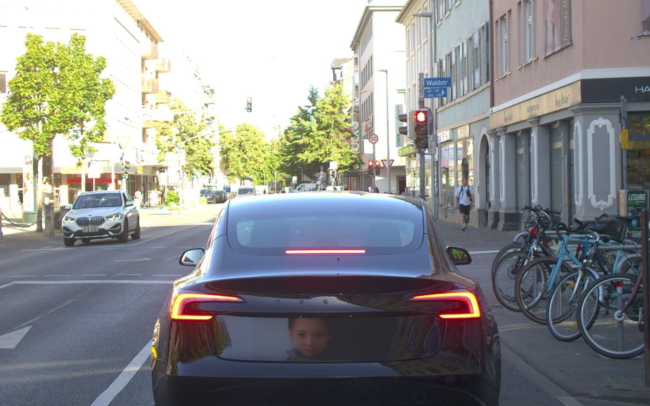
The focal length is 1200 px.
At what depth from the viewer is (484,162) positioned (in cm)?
4390

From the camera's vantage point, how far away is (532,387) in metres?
9.02

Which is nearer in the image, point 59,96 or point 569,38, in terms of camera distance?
point 569,38

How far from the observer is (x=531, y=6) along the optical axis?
3497 centimetres

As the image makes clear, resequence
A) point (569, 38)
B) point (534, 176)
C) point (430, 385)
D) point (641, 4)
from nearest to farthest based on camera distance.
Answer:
point (430, 385), point (641, 4), point (569, 38), point (534, 176)

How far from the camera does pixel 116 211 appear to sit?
1363 inches

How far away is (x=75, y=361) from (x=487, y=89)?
111 ft

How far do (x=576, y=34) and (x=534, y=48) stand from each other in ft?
18.1

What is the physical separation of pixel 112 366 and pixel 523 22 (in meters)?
27.7

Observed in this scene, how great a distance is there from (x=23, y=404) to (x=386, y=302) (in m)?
3.70

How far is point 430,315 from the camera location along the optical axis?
5.77m

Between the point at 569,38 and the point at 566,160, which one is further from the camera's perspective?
the point at 566,160

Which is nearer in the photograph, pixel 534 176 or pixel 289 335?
pixel 289 335

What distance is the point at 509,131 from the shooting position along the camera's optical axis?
3816 centimetres

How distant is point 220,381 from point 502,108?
34505 mm

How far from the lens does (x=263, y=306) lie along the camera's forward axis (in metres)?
5.73

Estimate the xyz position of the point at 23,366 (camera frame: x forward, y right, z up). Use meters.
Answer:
(10.17, -2.55, -1.38)

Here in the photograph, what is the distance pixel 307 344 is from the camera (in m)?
5.77

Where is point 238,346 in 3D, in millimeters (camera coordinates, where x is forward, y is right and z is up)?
(5681, -411, -672)

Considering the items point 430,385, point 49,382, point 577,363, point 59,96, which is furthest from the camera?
point 59,96

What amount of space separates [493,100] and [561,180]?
32.0 ft

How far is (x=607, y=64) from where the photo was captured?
27173 millimetres

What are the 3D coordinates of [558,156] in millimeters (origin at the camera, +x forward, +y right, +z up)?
(32277, 6273, 1240)
